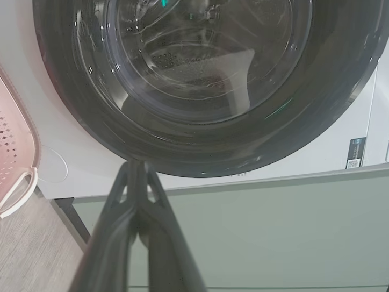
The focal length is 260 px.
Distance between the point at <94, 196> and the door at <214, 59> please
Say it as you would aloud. Forty-six centimetres.
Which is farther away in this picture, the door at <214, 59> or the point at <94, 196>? The point at <94, 196>.
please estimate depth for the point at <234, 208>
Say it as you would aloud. Sixty-five centimetres.
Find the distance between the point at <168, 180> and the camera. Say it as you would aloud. Fifty-eight centimetres.
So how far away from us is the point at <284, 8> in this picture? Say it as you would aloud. Forty-one centimetres.
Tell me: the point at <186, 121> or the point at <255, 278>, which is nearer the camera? The point at <186, 121>.
